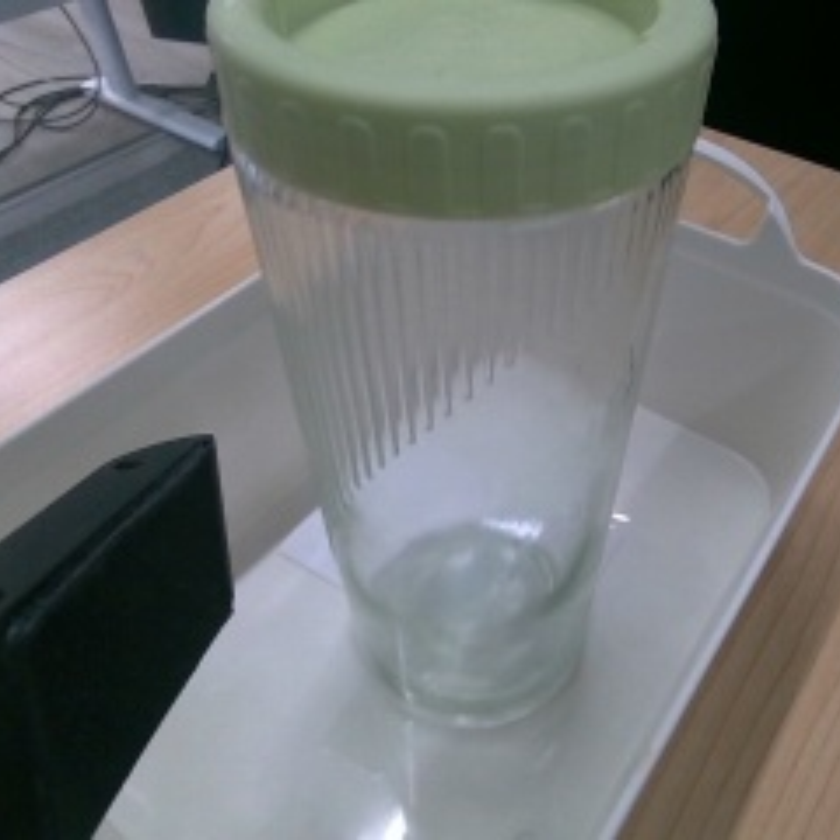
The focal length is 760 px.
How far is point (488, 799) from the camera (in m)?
0.23
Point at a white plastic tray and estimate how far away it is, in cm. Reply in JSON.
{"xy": [285, 757], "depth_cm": 23.6}
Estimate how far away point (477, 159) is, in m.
0.10
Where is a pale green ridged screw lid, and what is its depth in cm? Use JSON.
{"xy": [446, 110], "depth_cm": 9.4}
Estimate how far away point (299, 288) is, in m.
0.12
